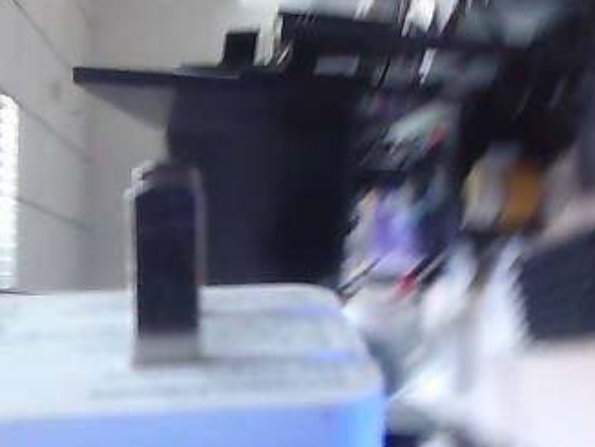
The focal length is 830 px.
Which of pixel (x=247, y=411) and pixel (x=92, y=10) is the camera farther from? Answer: pixel (x=92, y=10)
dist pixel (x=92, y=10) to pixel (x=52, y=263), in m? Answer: 1.66 m
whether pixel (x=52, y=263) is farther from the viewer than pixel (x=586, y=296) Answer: yes
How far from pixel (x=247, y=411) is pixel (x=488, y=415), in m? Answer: 1.58 m
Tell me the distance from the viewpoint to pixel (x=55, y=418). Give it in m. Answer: 0.07 m
